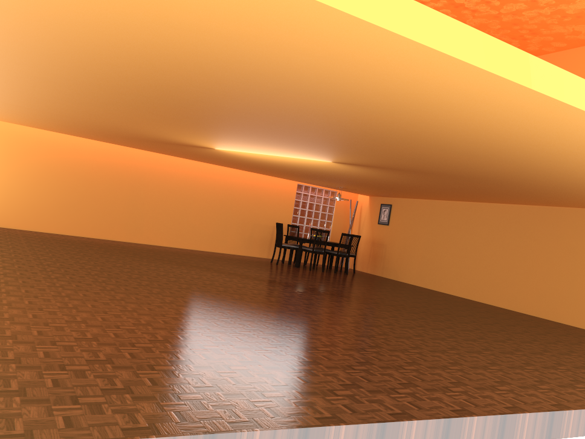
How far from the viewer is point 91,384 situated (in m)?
2.35

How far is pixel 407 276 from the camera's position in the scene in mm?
10798

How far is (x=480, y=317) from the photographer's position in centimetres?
702

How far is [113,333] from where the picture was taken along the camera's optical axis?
3.28 meters

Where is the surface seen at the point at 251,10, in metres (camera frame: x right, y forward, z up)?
(-0.18, 2.32, 0.90)

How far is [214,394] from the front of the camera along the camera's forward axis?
2466 mm

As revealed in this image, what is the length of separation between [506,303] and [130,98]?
6726mm

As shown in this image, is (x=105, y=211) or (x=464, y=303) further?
(x=105, y=211)

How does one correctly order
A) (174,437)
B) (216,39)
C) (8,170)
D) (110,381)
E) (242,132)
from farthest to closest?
(8,170) → (242,132) → (216,39) → (110,381) → (174,437)

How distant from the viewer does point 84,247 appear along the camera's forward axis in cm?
795

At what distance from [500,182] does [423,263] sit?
4.21 m

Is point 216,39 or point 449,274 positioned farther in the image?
point 449,274

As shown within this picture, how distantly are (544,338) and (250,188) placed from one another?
6.75 meters

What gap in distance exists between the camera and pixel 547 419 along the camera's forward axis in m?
3.04

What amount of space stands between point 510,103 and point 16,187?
8466 mm

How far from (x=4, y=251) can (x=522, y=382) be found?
556cm

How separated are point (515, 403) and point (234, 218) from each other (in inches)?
333

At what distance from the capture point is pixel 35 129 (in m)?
9.20

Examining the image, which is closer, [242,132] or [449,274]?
[242,132]

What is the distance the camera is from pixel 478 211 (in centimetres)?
945

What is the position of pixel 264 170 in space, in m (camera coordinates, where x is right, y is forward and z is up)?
(-0.52, 9.97, 0.90)

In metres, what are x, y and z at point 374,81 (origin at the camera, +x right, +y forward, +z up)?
(0.47, 3.08, 0.79)

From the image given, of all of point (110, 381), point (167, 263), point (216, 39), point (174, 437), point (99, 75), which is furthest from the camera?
point (167, 263)
